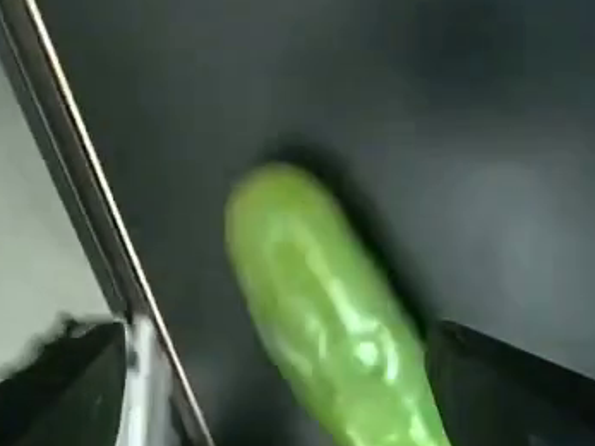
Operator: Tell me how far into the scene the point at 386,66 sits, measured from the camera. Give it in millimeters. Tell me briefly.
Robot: Somewhere near 186 mm.
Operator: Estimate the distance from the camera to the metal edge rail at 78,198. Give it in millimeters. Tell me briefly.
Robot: 235 mm, roughly.
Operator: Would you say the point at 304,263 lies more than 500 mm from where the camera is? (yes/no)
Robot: no
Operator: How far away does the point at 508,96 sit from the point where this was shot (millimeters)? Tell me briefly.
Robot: About 183 mm from the camera.
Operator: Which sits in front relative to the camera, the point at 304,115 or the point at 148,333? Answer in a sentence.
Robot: Pretty sure it's the point at 304,115.
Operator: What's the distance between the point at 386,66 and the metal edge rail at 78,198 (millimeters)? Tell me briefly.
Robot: Best guess: 139 mm.
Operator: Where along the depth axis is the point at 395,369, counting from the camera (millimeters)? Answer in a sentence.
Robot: The point at 395,369 sits about 190 mm away.
